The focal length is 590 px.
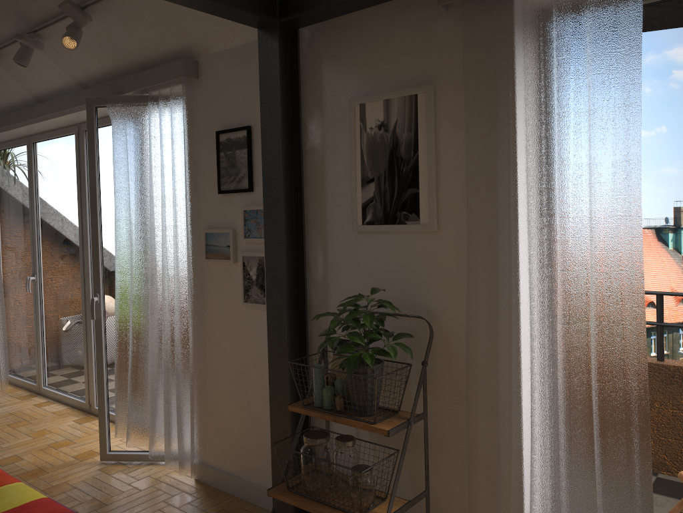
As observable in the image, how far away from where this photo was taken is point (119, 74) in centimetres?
369

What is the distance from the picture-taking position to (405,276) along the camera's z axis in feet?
8.03

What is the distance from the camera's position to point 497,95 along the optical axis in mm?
2118

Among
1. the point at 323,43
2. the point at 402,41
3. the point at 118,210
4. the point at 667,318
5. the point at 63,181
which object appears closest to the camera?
the point at 667,318

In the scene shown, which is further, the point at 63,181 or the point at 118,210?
the point at 63,181

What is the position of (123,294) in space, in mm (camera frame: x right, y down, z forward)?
(-1317, 384, 3574)

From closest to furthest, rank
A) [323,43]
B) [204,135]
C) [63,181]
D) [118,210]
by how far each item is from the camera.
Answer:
[323,43] < [204,135] < [118,210] < [63,181]

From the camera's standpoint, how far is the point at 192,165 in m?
3.28

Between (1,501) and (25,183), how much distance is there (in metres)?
2.98

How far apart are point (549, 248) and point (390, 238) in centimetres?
68

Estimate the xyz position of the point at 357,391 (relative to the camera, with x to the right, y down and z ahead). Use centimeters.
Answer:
(6, 59, 216)

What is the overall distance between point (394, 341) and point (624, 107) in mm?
1254

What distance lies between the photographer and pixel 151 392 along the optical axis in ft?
11.4

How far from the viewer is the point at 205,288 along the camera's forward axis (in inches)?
130

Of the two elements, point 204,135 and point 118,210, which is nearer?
point 204,135

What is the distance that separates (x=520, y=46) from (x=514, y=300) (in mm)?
900

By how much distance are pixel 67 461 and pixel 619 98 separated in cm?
367

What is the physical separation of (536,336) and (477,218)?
466mm

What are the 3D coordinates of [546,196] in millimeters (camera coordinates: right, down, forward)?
(708, -122, 2041)

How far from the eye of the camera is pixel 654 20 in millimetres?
2038

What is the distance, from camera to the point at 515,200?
211 centimetres

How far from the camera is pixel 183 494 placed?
10.5 feet
